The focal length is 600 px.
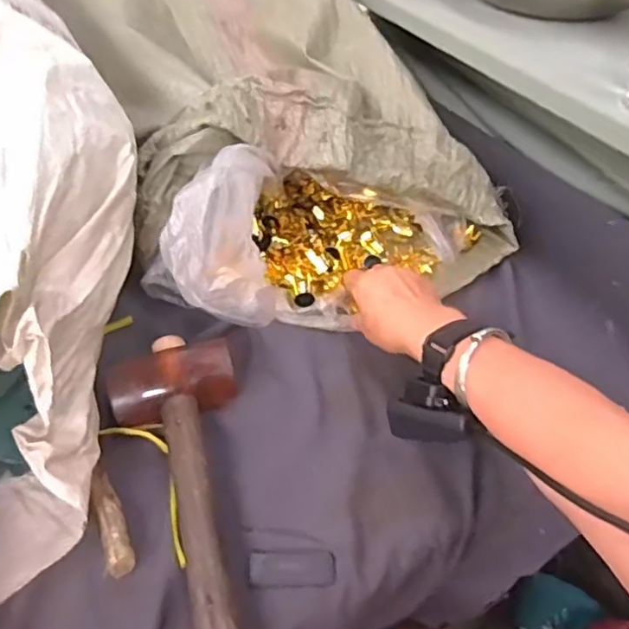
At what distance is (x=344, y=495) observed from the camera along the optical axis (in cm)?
46.5

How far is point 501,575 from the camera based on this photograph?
0.591 metres

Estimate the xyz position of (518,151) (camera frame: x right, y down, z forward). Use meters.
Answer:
(0.284, -0.226, 0.824)

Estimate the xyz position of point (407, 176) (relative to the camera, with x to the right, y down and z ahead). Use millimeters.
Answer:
(98, -144, 621)

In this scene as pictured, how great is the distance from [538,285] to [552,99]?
0.603 feet

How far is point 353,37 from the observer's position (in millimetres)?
719

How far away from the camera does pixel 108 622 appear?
0.402 meters

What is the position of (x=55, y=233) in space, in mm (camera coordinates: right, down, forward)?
(-188, -60, 440)

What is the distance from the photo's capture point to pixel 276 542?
440 mm

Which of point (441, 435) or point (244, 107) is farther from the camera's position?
point (244, 107)

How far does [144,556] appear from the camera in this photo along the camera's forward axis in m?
0.429

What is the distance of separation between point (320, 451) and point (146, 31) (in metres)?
0.538

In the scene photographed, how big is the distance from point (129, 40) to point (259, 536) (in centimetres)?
55.7

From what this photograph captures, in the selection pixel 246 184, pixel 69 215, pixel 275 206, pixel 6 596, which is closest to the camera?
pixel 6 596

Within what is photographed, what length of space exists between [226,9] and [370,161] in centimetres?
32.2

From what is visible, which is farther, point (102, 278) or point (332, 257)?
point (332, 257)

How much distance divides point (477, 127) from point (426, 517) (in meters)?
0.619

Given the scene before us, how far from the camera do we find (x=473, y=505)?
1.475ft

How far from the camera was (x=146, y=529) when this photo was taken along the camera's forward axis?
44.8 cm

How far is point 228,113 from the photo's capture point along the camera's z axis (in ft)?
1.820

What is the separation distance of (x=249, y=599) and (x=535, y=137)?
68.9 centimetres

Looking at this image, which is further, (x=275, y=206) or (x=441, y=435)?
(x=275, y=206)

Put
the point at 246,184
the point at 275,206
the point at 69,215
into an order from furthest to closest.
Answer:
the point at 275,206 > the point at 246,184 > the point at 69,215
